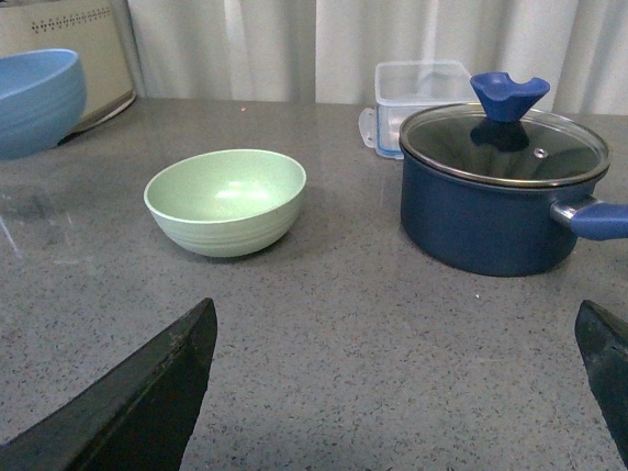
Query: Please say if the green bowl @ x=223, y=202 is on the left or right of the tool.
Result: left
Query: Along the approach axis, how far is the green bowl @ x=223, y=202 ahead of the jaws?
Result: 0.288 m
Query: For the blue bowl @ x=42, y=81, what's the left/right correction for the gripper?
Result: 0.254 m to the left
Query: How far must I push the gripper forward so the fingertips line up with the blue bowl @ x=42, y=81?
Result: 0.271 m
